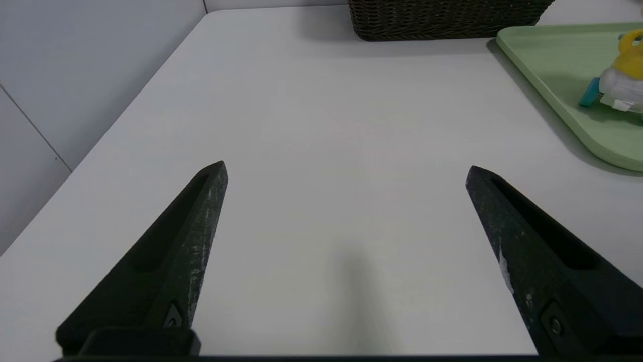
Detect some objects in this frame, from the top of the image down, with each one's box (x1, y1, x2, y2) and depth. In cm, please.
1. green tray: [497, 23, 643, 171], 36.3 cm
2. yellow and white toy: [579, 29, 643, 114], 26.8 cm

